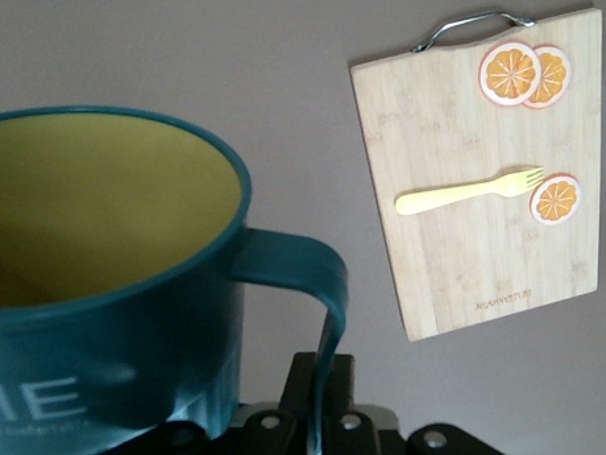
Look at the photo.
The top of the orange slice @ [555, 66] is 2cm above the table.
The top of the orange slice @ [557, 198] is 2cm above the table.
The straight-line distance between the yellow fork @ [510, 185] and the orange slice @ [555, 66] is 12cm.
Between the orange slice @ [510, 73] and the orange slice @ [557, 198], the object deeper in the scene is the orange slice @ [557, 198].
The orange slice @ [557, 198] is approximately 6cm in width.
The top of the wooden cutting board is 2cm above the table.
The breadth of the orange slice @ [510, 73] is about 6cm.
